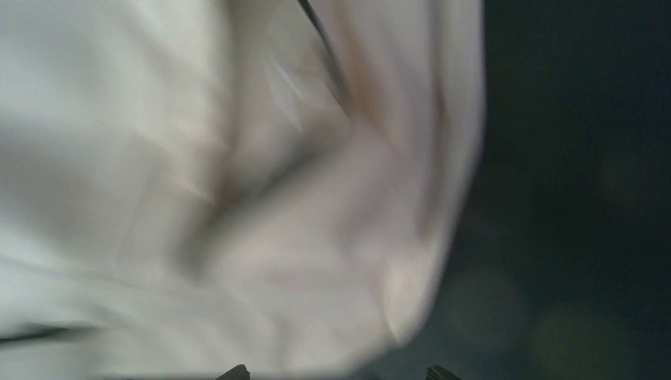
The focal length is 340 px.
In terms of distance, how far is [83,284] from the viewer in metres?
0.205

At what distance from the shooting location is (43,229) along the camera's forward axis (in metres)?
0.194
